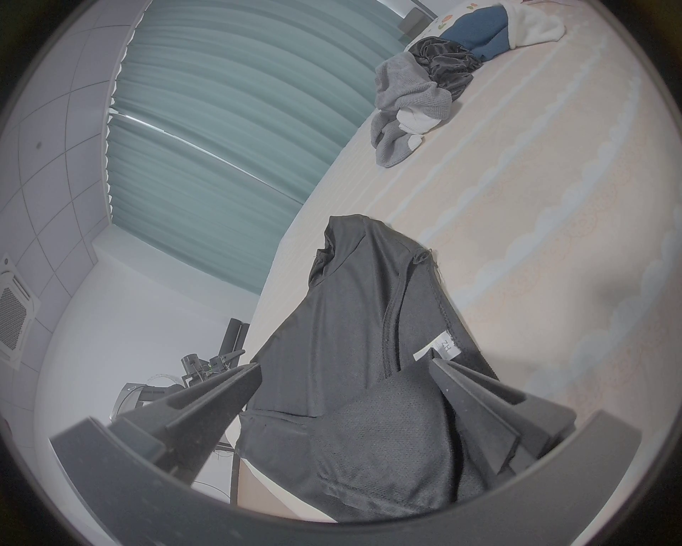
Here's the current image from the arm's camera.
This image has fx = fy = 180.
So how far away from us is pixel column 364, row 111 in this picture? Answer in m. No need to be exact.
1.08 m
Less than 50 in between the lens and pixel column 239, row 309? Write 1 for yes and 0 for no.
0
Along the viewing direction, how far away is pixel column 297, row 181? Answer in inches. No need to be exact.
58 in
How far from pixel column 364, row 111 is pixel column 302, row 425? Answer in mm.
1665 mm
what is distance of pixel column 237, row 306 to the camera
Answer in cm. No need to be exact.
236 cm
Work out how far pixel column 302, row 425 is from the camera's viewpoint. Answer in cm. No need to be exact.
19 cm
